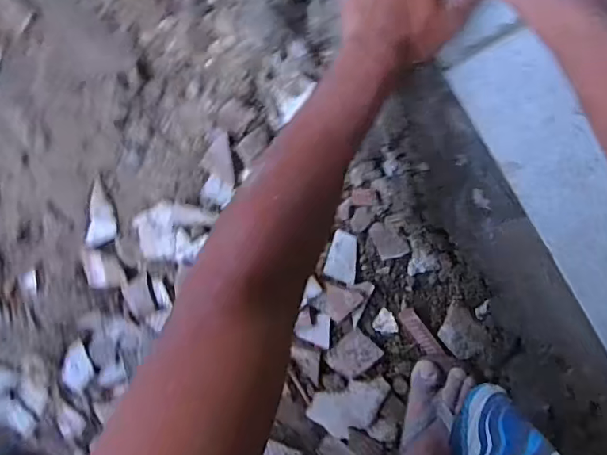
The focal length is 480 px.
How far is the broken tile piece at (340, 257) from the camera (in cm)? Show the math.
Edge pixels: (350, 233), (337, 281)
Real size ≈ 6.0 cm
Size in the image = √((350 - 337)² + (281 - 233)²) = 50 px
Depth = focal length · real size / size in the image = 480 · 6.0 / 50 = 57.6 cm
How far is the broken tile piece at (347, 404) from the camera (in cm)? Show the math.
Edge pixels: (306, 416), (390, 387)
Real size ≈ 11.2 cm
Size in the image = √((390 - 306)² + (416 - 387)²) = 89 px
Depth = focal length · real size / size in the image = 480 · 11.2 / 89 = 60.4 cm
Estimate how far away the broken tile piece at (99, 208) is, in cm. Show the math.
Edge pixels: (99, 176), (92, 248)
Real size ≈ 9.1 cm
Size in the image = √((99 - 92)² + (248 - 176)²) = 72 px
Depth = focal length · real size / size in the image = 480 · 9.1 / 72 = 60.7 cm
